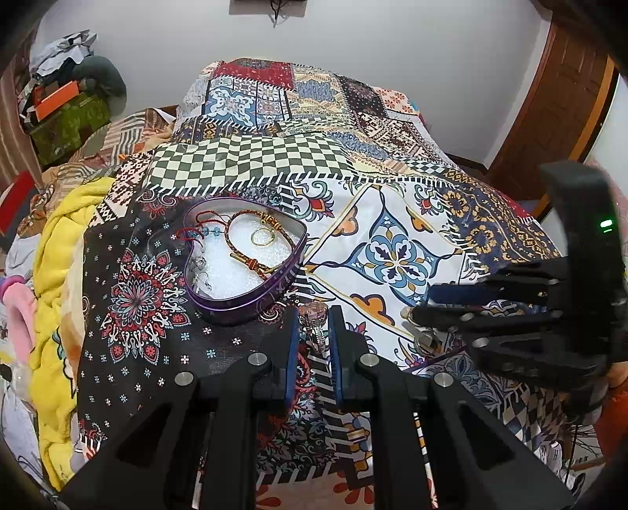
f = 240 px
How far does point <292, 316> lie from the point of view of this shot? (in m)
0.11 m.

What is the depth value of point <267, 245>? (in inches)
7 in.

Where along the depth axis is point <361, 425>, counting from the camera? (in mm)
121 mm.

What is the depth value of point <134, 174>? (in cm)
25 cm.

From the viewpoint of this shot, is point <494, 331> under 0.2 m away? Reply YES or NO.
YES.

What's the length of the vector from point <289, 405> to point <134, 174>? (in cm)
34 cm.

